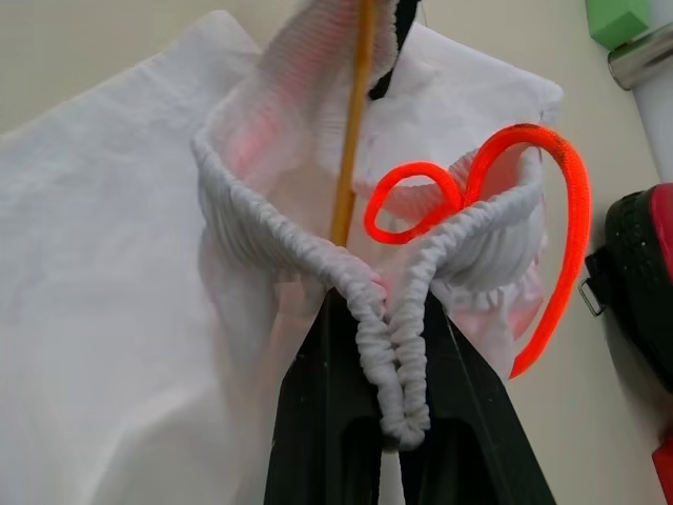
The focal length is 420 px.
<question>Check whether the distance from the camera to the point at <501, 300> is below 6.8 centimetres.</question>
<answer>no</answer>
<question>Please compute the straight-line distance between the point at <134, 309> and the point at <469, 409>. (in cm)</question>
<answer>17.0 centimetres</answer>
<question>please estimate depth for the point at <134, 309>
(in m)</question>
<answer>0.187 metres</answer>
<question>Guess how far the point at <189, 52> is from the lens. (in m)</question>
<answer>0.237 metres</answer>
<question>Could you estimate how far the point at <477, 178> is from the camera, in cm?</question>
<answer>9.9 centimetres</answer>
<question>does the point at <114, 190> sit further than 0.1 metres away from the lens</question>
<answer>yes</answer>
